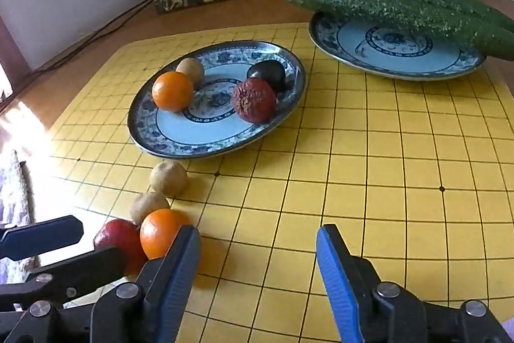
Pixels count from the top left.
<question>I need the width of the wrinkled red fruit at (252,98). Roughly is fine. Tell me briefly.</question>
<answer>Somewhere near 1 inch.</answer>
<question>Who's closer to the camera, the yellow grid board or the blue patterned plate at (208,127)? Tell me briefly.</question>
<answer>The yellow grid board, by the look of it.</answer>
